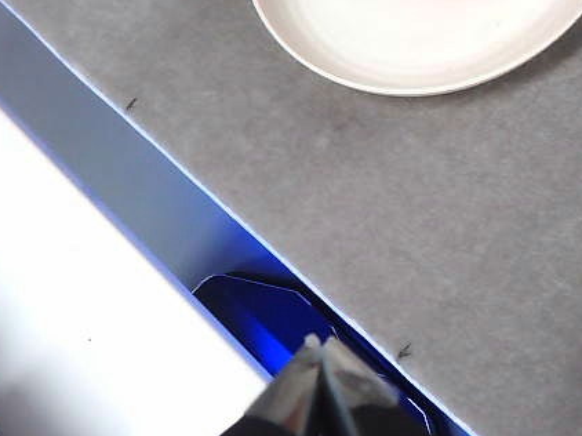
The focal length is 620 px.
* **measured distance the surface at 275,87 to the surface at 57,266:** 17 cm
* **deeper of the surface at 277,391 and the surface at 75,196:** the surface at 75,196
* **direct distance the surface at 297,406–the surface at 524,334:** 22 cm
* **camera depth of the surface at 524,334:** 29 cm
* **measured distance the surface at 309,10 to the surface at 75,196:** 18 cm
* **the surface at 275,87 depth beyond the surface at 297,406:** 26 cm
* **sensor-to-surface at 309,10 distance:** 36 cm
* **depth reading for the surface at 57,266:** 37 cm
